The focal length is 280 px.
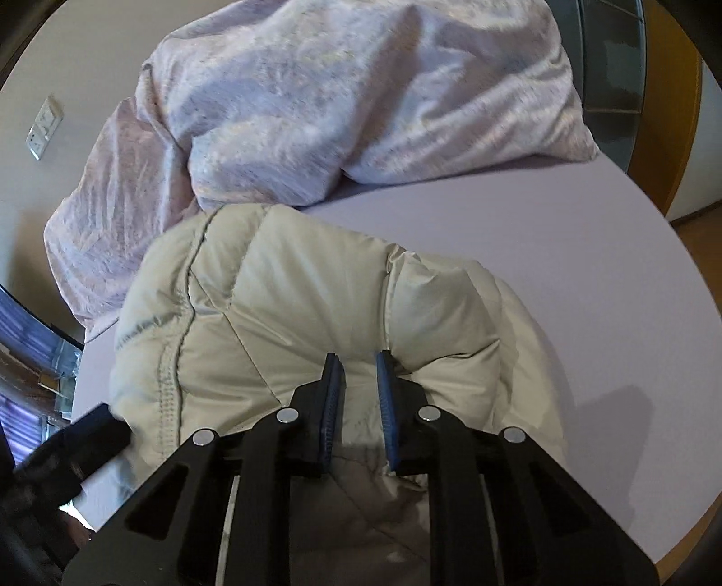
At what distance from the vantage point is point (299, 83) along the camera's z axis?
9.33 inches

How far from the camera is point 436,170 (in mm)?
313

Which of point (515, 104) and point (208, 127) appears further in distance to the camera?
point (208, 127)

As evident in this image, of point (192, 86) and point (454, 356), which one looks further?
point (192, 86)

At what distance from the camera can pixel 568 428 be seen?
0.507ft

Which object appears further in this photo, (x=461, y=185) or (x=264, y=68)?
(x=461, y=185)

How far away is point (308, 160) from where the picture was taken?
11.85 inches

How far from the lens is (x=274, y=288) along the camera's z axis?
5.02 inches

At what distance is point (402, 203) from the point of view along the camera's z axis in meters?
0.320

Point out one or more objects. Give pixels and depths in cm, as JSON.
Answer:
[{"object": "lilac bed sheet", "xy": [564, 252], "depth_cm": 22.6}, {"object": "cream puffer jacket", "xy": [289, 315], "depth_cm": 12.4}, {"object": "crumpled pale duvet", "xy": [361, 90], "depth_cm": 23.9}]

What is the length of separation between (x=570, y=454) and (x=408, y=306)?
188 millimetres

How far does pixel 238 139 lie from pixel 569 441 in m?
0.464

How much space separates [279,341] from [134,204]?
42.8 cm

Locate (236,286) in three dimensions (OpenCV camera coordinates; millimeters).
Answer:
(-63, -4, 132)

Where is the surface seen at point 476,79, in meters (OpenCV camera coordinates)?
(0.135, -0.251, 0.233)

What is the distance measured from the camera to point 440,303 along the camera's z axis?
106mm

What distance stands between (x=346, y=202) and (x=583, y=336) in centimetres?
31.2

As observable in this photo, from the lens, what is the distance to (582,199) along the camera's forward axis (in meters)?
0.247
